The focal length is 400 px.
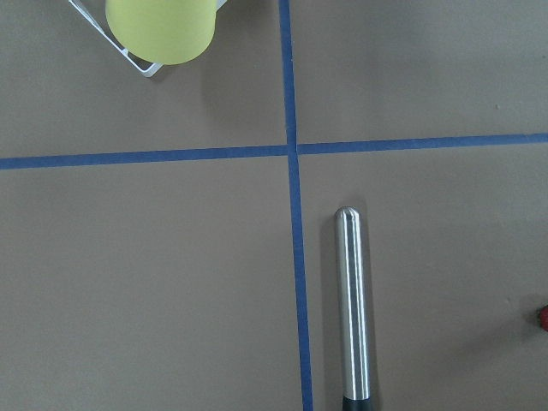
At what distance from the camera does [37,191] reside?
355 mm

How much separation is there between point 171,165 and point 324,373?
241mm

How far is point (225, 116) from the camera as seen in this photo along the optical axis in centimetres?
36.9

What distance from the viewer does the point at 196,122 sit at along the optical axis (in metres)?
0.366

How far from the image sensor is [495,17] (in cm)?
39.1

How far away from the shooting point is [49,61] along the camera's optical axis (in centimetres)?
35.5

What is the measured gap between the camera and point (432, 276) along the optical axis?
1.265ft

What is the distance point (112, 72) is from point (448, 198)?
336mm

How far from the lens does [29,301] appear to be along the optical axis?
0.354 metres

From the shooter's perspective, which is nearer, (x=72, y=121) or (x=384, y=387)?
(x=72, y=121)

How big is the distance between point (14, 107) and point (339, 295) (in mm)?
339

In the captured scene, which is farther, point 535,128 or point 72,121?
point 535,128

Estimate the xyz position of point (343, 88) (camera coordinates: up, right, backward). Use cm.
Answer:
(11.3, 6.6, -37.8)

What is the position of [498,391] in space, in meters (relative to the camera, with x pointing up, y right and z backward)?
(-0.182, 0.222, -0.391)

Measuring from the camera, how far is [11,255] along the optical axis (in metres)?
0.353

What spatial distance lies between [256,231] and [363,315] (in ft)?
0.414

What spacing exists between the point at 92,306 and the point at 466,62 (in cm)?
42.1

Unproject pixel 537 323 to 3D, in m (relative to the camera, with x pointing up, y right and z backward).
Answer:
(-0.115, 0.262, -0.394)

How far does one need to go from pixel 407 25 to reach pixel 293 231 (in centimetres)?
22.7

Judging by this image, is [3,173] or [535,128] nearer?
[3,173]

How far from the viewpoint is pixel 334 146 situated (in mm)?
377
